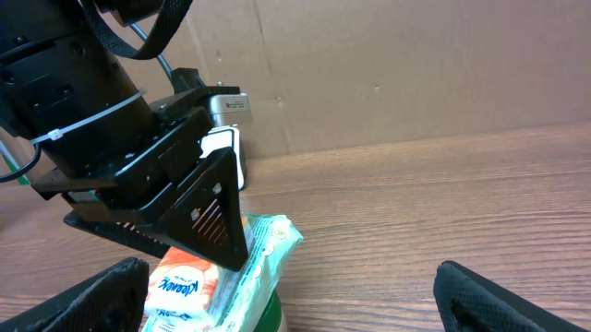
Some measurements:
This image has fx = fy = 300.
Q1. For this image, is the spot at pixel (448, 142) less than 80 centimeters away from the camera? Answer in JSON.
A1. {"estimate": true}

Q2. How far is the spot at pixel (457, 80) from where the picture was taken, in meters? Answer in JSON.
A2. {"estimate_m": 0.525}

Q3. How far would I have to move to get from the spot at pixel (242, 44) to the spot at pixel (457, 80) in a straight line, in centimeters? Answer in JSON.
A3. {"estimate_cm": 39.9}

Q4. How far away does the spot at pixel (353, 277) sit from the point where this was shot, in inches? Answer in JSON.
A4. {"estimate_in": 12.6}

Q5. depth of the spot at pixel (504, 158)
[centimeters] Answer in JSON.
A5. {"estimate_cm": 46.6}

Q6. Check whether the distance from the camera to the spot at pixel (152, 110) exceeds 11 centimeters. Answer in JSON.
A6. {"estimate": true}

